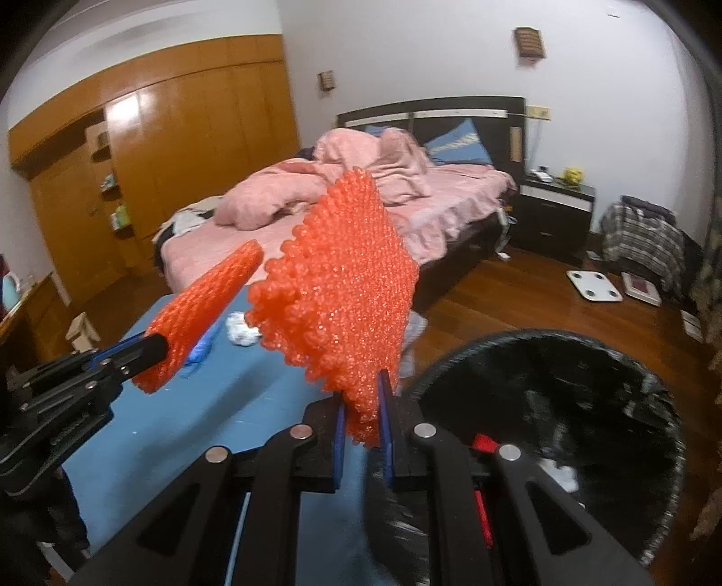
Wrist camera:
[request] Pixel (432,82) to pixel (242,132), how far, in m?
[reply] 2.24 m
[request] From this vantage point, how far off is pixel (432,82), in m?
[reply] 1.65 m
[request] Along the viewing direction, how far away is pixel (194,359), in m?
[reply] 0.36 m
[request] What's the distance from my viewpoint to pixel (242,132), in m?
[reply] 2.62 m
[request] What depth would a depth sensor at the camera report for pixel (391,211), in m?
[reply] 1.01 m
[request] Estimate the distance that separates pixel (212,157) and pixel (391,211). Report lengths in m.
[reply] 2.72 m
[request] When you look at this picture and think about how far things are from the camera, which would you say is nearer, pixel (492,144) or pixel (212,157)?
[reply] pixel (492,144)
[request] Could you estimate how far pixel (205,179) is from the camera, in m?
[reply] 2.55 m
